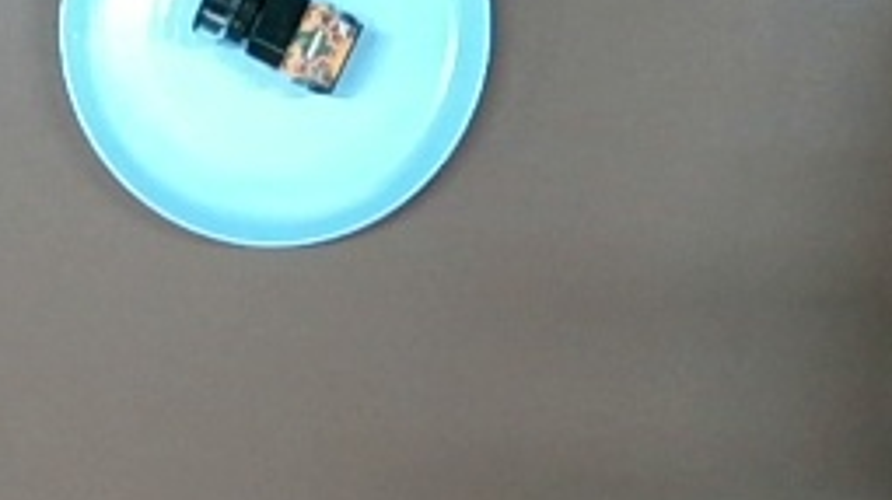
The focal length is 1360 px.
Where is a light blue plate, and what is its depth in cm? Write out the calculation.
Pixel: (264, 162)
Endpoints: (61, 27), (487, 27)
Size in pixels = 487 − 61 = 426 px
True size ≈ 18.4 cm
Depth = focal length × true size ÷ size in pixels = 1360 × 18.4 ÷ 426 = 58.7 cm
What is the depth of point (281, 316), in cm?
62.1
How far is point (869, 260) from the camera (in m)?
0.607
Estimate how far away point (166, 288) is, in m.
0.621
